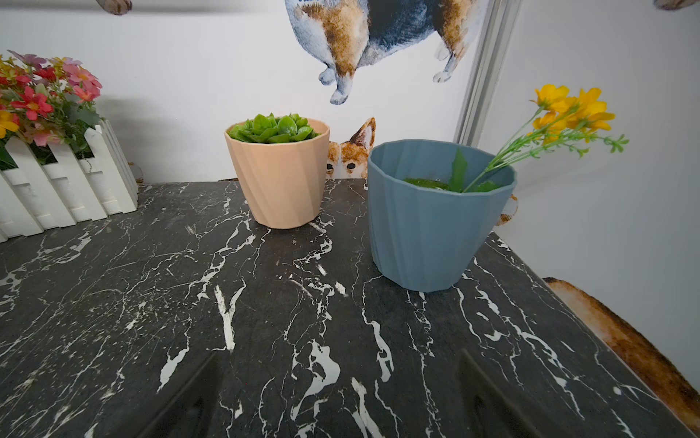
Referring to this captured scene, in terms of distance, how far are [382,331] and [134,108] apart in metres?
0.548

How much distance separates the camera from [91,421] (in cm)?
17.4

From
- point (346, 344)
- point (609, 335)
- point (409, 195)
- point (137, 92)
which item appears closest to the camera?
point (409, 195)

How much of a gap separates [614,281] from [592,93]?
0.189 meters

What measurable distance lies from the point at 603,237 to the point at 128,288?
0.535 meters

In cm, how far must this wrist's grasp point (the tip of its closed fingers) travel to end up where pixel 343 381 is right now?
12.4

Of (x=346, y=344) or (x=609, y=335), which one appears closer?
(x=346, y=344)

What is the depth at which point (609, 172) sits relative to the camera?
0.263 m

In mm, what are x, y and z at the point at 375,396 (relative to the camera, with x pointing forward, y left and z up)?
(190, -28, -126)

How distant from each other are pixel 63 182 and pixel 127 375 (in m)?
0.319

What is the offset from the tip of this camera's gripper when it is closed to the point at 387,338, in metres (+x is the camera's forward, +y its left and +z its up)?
(0.133, -0.044, -0.051)

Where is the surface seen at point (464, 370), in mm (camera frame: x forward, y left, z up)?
(94, -48, -53)

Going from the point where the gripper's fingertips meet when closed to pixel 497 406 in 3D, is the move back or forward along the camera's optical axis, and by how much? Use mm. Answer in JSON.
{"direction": "back", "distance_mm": 20}

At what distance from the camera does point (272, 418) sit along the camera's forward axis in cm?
17.8

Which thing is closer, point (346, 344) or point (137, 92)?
point (346, 344)

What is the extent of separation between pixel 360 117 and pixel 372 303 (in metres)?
0.355

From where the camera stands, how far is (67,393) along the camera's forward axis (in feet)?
0.617

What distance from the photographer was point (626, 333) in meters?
0.261

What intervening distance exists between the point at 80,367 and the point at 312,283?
0.676 ft

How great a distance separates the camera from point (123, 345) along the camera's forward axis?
21.9cm

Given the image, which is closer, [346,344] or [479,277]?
[346,344]

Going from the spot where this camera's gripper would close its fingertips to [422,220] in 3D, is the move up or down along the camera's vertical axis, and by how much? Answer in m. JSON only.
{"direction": "up", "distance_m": 0.052}

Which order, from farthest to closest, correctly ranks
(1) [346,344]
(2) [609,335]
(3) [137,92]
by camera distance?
(3) [137,92] → (2) [609,335] → (1) [346,344]

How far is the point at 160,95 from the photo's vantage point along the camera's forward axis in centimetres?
43.9

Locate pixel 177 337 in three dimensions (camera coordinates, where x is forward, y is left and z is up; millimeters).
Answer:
(225, 150, -99)

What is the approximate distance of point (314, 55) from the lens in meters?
0.429

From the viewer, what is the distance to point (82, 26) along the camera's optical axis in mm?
383
